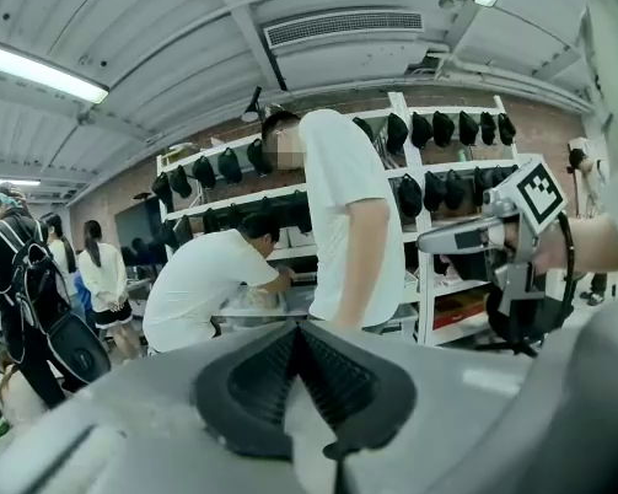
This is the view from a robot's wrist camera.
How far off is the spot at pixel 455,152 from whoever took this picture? 1.502 meters from the camera.
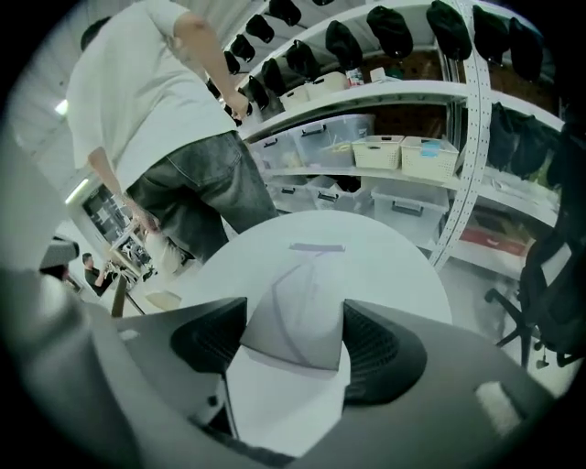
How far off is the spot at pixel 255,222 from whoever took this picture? 0.486 meters from the camera.
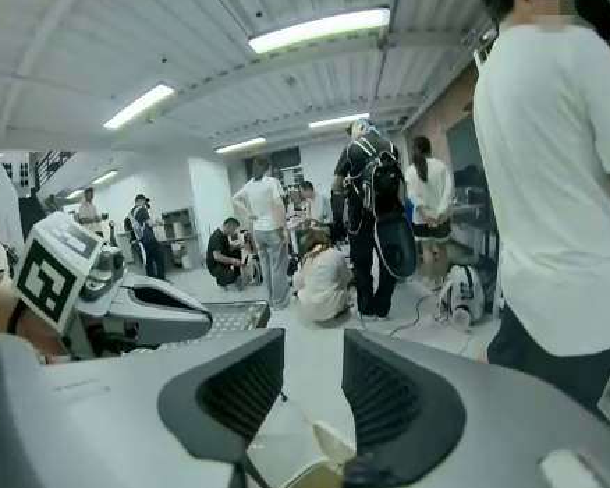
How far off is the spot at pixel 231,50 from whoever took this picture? 1.770 meters from the camera.
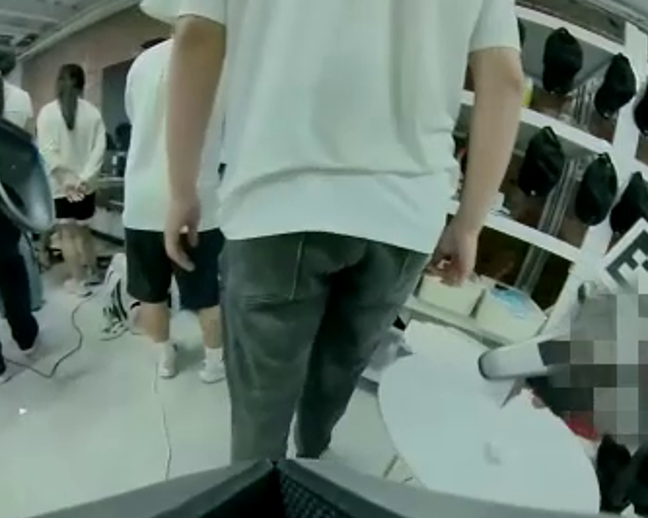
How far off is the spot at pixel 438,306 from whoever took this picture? 1.232 meters from the camera.
